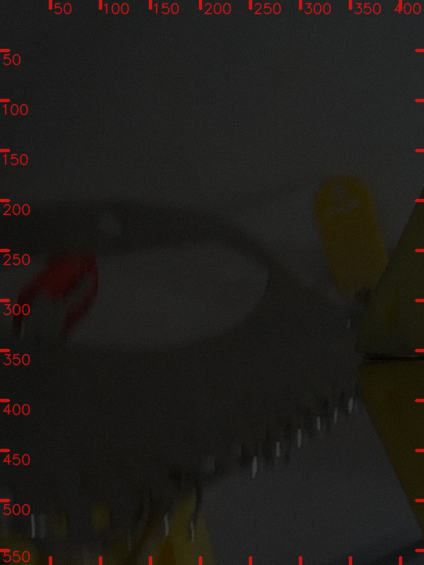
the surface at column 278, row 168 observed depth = 25.4 centimeters
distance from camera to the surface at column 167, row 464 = 11.8 centimeters
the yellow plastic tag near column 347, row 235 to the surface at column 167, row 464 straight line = 15.6 centimeters
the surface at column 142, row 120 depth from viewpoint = 26.1 centimeters
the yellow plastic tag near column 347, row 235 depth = 25.2 centimeters
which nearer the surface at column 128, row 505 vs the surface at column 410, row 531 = The surface at column 128, row 505
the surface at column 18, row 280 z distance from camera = 30.7 centimeters
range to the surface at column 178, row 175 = 26.6 centimeters
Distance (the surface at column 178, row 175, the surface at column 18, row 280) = 10.2 centimeters
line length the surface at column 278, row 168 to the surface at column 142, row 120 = 5.8 centimeters
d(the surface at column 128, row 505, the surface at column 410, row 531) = 24.1 centimeters
